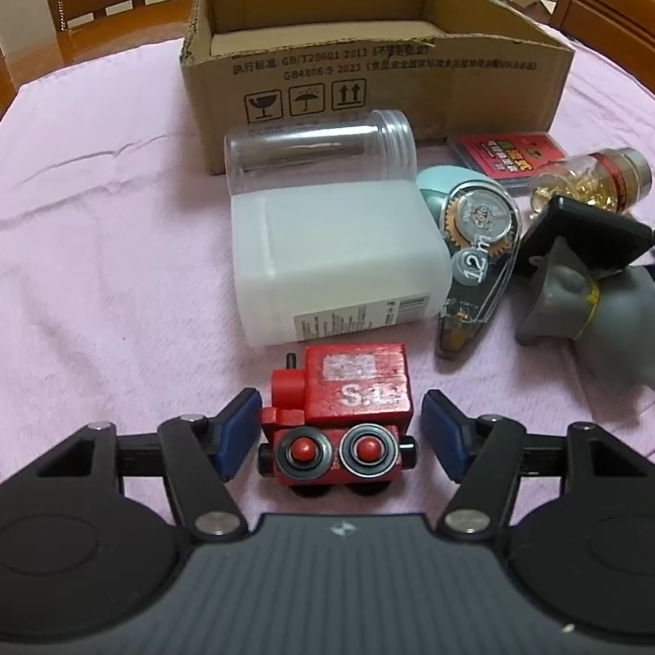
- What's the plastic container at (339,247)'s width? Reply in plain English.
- I'd say 3.1 inches.
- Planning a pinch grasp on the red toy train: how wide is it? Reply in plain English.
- Something like 1.9 inches.
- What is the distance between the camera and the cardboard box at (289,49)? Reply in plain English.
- Approximately 7.3 inches.
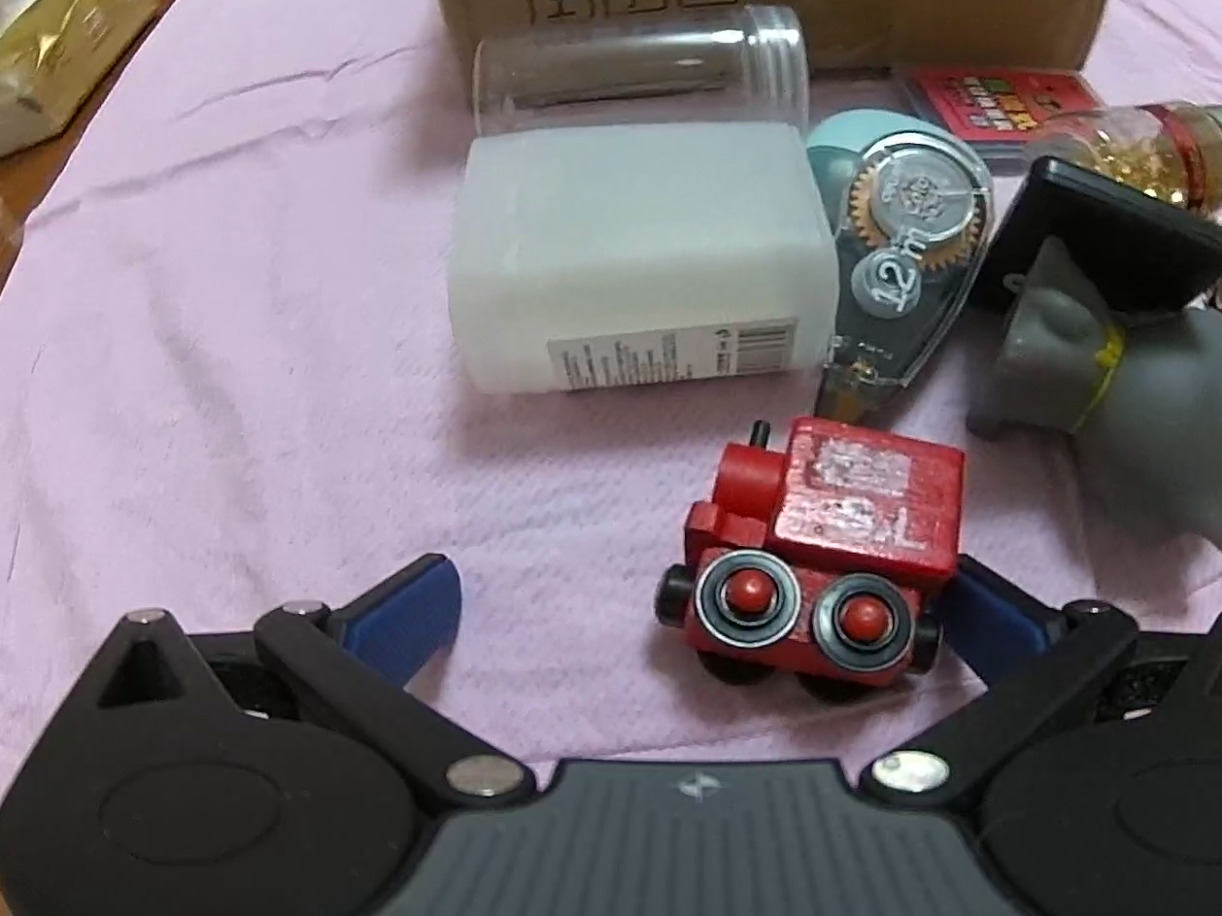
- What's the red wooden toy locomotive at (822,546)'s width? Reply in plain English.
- I'd say 1.9 inches.
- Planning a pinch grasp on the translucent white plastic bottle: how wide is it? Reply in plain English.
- Something like 3.2 inches.
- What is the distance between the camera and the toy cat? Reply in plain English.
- Approximately 5.1 inches.
